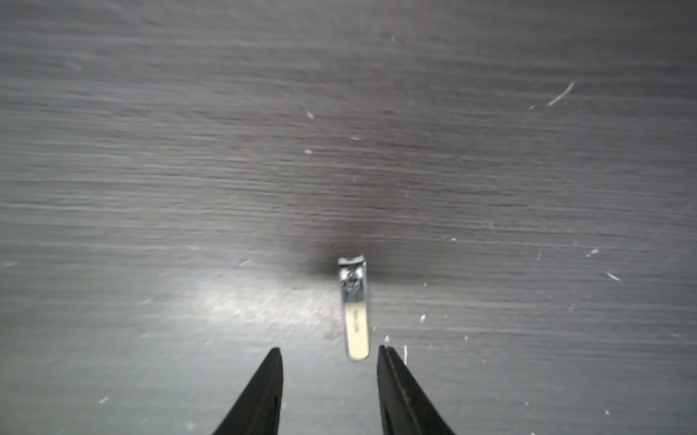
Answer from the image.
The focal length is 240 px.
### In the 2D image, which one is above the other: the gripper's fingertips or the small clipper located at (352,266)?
the small clipper located at (352,266)

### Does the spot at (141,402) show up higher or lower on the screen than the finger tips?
lower

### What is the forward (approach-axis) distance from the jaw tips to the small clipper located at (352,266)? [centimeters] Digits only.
3

